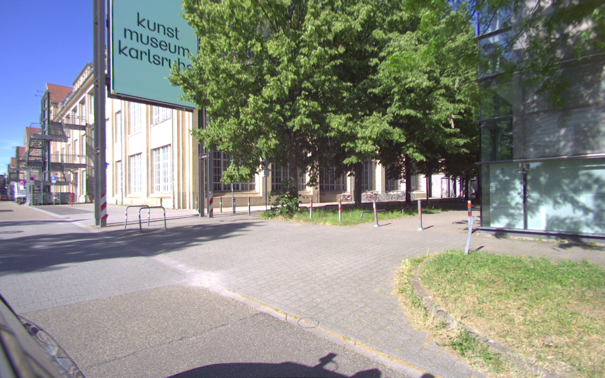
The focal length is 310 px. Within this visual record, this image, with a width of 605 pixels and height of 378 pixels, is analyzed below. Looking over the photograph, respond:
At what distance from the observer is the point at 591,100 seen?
21.7ft

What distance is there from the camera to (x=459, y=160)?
22279 mm

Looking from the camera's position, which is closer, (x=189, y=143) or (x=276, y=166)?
(x=276, y=166)

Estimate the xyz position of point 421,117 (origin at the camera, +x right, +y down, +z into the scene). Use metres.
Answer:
(5.94, -3.28, 15.13)

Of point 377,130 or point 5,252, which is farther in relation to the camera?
point 377,130

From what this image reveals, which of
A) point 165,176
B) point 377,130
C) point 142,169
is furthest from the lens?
point 142,169

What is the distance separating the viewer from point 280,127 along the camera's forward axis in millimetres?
13641

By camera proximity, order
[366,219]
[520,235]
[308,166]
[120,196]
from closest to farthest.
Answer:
[520,235], [366,219], [308,166], [120,196]

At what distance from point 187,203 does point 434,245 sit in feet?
58.8

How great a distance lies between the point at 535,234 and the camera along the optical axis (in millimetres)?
7422

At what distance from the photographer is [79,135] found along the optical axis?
1878 inches

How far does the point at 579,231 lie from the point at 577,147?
1.80 metres

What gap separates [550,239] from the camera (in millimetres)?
7092

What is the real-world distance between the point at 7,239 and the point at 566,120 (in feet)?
51.2

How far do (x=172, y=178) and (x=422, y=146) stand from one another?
1610 cm

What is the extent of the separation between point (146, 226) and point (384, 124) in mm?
10782

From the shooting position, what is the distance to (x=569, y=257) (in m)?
5.57

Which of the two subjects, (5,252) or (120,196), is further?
(120,196)

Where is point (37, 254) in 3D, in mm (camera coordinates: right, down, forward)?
(-6282, 1572, 7593)

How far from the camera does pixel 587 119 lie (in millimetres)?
6630

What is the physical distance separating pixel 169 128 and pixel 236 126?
14.4m

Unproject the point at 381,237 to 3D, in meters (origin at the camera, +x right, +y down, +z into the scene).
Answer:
(2.26, 1.31, 8.53)

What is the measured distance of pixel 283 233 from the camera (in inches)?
405
